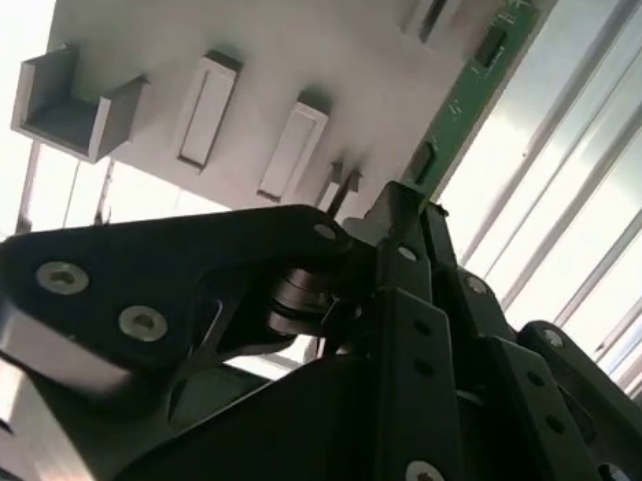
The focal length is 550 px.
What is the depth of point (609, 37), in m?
0.262
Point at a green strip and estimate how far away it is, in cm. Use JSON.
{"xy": [482, 74], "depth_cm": 16.9}
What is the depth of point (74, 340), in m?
0.068
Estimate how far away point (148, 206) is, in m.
0.305
